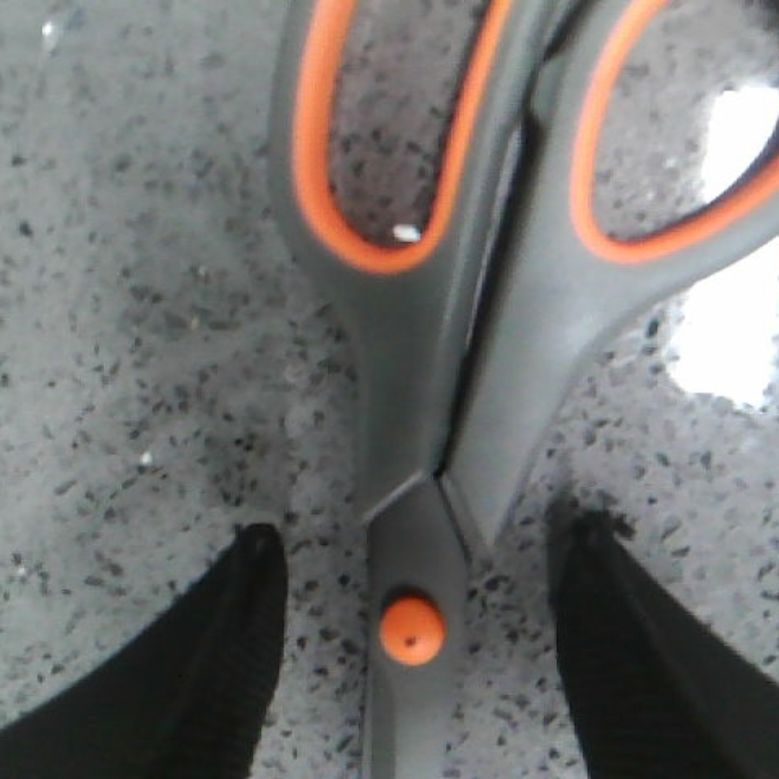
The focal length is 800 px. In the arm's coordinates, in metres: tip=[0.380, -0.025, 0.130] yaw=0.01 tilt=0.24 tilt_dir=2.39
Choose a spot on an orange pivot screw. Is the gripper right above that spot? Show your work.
Orange pivot screw: at (413, 627)
Going straight down, the gripper lands at: (431, 562)
Gap right in the image: about -0.002 m
Gap up in the image: about -0.010 m
Image right, in the arm's axes = (cos(yaw), sin(yaw)) = (cos(0.01), sin(0.01)) = (1.000, 0.010)
Image up, in the arm's axes = (-sin(yaw), cos(yaw)) = (-0.010, 1.000)
Move = gap right * image right + gap up * image up = -0.002 * (1.000, 0.010) + (-0.010) * (-0.010, 1.000) = (-0.002, -0.010) m
New position = tip + move = (0.380, -0.025) + (-0.002, -0.010) = (0.378, -0.035) m
Distance to move = sqrt((-0.002)^2 + (-0.010)^2) = 0.010 m
Lined up (within 0.02 m)? 0.010 < 0.02, so yes
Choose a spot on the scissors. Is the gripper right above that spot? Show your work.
Scissors: at (458, 325)
Going straight down, the gripper lands at: (431, 562)
Gap right in the image: about 0.002 m
Gap up in the image: about 0.037 m
Image right, in the arm's axes = (cos(yaw), sin(yaw)) = (cos(0.01), sin(0.01)) = (1.000, 0.010)
Image up, in the arm's axes = (-sin(yaw), cos(yaw)) = (-0.010, 1.000)
Move = gap right * image right + gap up * image up = 0.002 * (1.000, 0.010) + 0.037 * (-0.010, 1.000) = (0.002, 0.037) m
New position = tip + move = (0.380, -0.025) + (0.002, 0.037) = (0.382, 0.012) m
Distance to move = sqrt(0.002^2 + 0.037^2) = 0.037 m
Lined up (within 0.02 m)? 0.037 >= 0.02, so no
